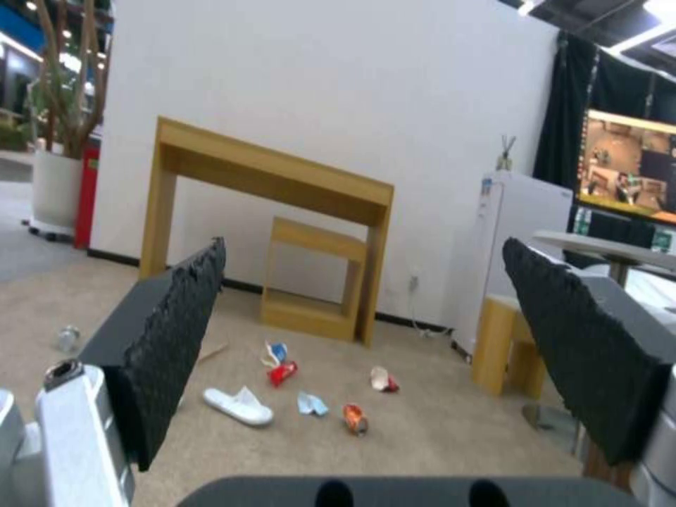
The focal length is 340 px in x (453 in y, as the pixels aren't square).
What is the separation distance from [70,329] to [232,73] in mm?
1655

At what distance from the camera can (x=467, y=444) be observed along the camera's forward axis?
135.2cm

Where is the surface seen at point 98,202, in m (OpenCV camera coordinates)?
(-1.637, -0.259, 2.302)

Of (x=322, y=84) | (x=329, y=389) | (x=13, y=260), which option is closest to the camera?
(x=329, y=389)

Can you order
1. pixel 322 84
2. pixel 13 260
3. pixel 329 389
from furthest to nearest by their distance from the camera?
1. pixel 322 84
2. pixel 13 260
3. pixel 329 389

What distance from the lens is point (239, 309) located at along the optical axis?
83.41 inches

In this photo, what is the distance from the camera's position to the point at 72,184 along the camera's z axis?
2.419 metres

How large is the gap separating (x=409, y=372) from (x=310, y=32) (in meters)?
1.890

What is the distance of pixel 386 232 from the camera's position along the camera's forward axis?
2.021 metres

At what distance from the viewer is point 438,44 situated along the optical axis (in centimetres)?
263.1

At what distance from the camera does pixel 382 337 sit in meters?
2.326

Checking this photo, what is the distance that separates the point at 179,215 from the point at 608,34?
7.063 meters

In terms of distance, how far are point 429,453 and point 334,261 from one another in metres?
1.514

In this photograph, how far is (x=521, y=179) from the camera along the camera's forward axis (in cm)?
220.2

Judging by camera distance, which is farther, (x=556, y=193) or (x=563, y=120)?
(x=563, y=120)

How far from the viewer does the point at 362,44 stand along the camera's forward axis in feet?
8.301

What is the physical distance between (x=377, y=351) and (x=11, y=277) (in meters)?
1.941

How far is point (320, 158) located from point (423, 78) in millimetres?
935

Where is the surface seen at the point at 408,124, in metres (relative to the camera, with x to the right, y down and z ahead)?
(0.538, -0.752, 2.643)

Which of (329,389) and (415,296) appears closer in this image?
(329,389)

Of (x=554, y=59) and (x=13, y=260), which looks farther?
(x=554, y=59)

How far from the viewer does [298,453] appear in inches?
41.60

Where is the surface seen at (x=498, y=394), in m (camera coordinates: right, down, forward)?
(0.888, 0.590, 1.877)
